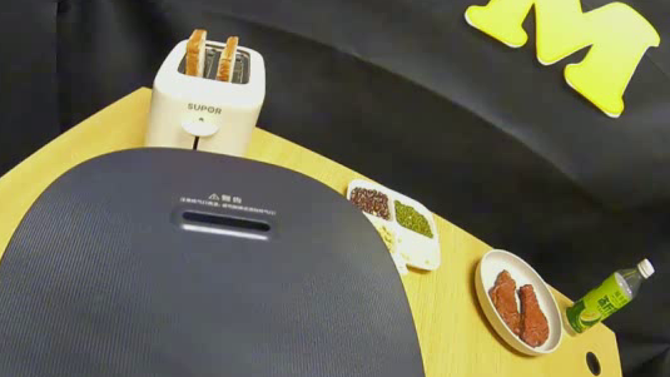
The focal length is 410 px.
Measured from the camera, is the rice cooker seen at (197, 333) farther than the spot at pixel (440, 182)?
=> No
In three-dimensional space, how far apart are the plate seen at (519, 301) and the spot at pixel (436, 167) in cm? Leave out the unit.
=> 32.3
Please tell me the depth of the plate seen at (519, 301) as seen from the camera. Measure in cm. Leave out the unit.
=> 59.1
